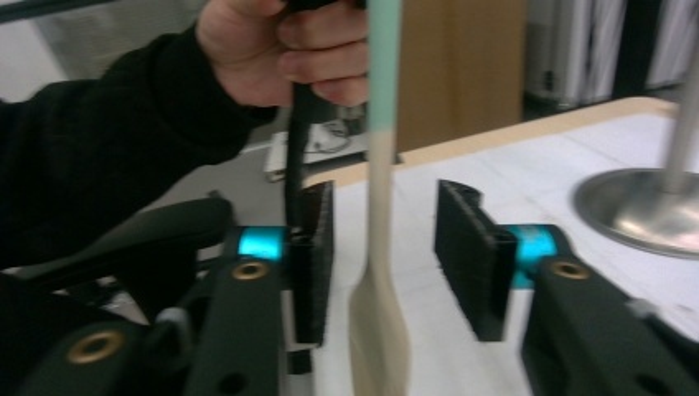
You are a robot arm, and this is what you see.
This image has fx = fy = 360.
Q1. Which is closer to where the photo was taken from, the surface at (50,203) or the surface at (595,88)?
A1. the surface at (50,203)

Q2. Which is closer to where the photo was taken from, the surface at (132,188) or the surface at (327,114)?
A2. the surface at (327,114)

Q3. Which is closer to where the photo was taken from, the surface at (17,212) or the surface at (51,27)?
A3. the surface at (17,212)

Q4. What depth does the camera see the surface at (46,150) at, in millimeters? No need to be exact.
A4. roughly 268 mm

Q5. Compute the norm of the vector from the surface at (17,212) to the surface at (595,88). [millimeters] No need to be exact.
A5. roughly 1630 mm

Q6. Straight-line distance, the surface at (46,150) to the surface at (327,114), in millimeters? No need to be exact.
A6. roughly 225 mm

